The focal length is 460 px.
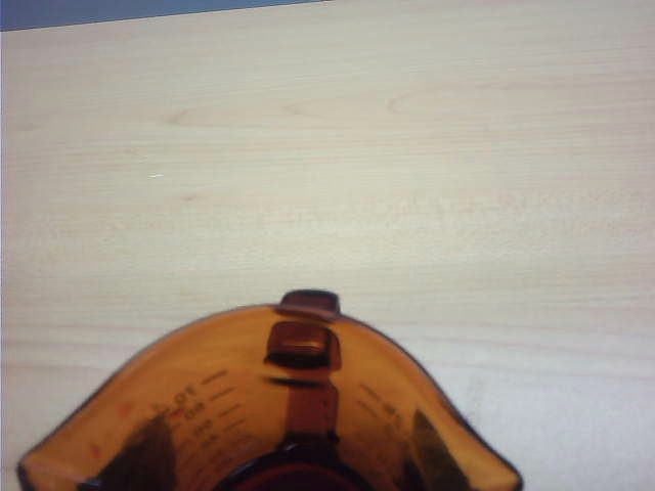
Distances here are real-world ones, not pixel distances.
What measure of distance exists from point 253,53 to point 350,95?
10.5 centimetres

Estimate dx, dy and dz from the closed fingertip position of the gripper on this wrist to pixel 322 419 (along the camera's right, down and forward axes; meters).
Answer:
(0.007, 0.001, 0.004)

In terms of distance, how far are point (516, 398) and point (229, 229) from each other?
0.13 m

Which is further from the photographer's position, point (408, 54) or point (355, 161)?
point (408, 54)

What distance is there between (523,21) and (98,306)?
0.33 metres

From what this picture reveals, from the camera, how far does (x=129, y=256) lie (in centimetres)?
19.3

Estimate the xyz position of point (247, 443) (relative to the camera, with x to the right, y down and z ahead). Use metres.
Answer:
(-0.019, 0.044, 0.103)

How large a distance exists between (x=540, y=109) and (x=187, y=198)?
18.8cm

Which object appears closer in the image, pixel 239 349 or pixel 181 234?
pixel 239 349

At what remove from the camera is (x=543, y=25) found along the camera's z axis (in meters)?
0.33

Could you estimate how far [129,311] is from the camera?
0.563 ft

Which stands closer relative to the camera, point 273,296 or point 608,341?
point 608,341

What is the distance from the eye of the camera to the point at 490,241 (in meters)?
0.18

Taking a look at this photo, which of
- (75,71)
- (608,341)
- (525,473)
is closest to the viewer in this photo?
(525,473)

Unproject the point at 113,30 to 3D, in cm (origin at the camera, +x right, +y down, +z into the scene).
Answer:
(-19.2, -18.7, 40.8)

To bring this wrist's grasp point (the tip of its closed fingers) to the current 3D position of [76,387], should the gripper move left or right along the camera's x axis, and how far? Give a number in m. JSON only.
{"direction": "left", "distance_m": 0.073}

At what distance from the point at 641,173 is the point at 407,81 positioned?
14.0 cm

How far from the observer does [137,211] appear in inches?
8.49

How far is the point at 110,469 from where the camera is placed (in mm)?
75

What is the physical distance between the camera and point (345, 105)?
0.890 ft

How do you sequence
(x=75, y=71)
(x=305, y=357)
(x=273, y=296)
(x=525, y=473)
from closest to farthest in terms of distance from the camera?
(x=305, y=357) → (x=525, y=473) → (x=273, y=296) → (x=75, y=71)

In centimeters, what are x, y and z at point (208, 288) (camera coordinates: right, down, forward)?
(-4.7, 1.7, 17.6)

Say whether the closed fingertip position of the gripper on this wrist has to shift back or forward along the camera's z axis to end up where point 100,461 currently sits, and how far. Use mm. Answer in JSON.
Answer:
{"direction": "back", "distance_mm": 24}

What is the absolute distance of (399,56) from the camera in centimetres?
31.4

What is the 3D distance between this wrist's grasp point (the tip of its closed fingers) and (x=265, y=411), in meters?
0.007

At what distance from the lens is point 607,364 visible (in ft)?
0.46

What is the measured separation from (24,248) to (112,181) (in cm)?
5.2
